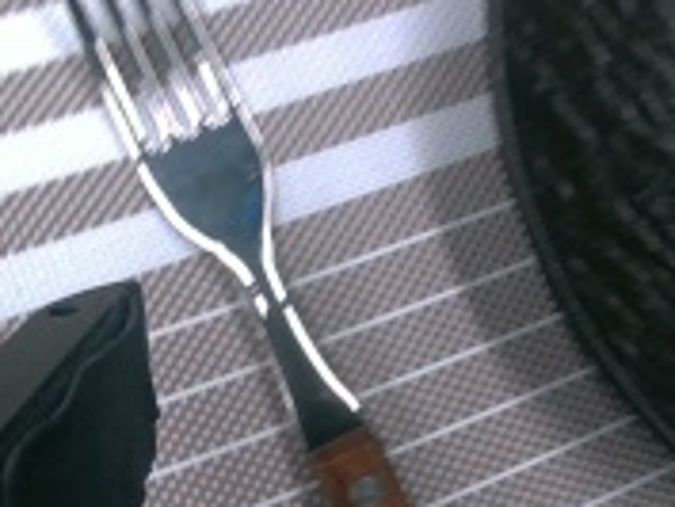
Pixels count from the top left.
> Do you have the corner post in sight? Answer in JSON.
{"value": false}
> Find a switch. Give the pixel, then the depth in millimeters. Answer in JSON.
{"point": null, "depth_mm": null}
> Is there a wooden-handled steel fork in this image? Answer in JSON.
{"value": true}
